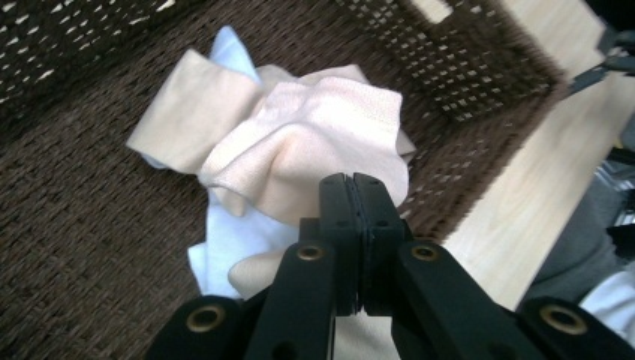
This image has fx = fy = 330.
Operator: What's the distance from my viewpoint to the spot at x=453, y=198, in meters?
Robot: Looks like 0.210 m.
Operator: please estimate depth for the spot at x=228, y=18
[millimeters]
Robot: 283 mm or so.
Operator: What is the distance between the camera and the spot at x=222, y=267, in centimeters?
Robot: Around 23.7 cm.
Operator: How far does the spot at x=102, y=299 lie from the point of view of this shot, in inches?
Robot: It's about 9.0 in away.
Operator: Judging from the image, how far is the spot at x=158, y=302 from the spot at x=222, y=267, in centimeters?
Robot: approx 5.5 cm
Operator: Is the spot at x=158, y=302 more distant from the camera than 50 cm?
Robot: no
